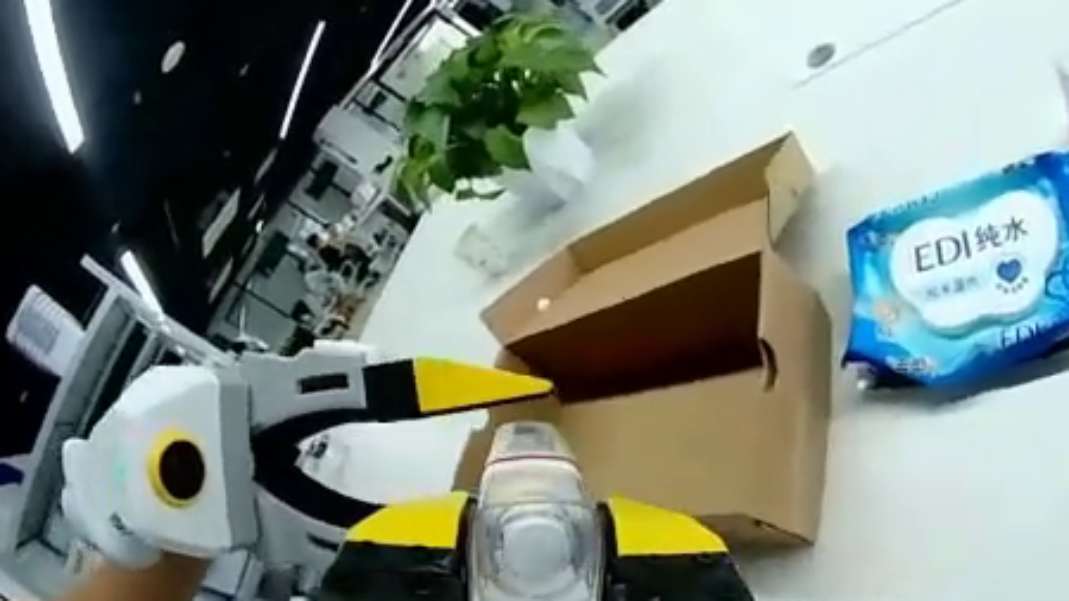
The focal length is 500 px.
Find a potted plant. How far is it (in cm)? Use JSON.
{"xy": [488, 117], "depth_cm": 69.9}
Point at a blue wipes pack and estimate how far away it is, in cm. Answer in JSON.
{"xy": [956, 271], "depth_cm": 20.2}
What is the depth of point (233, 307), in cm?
560.1
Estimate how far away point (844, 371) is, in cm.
27.1
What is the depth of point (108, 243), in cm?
294.7
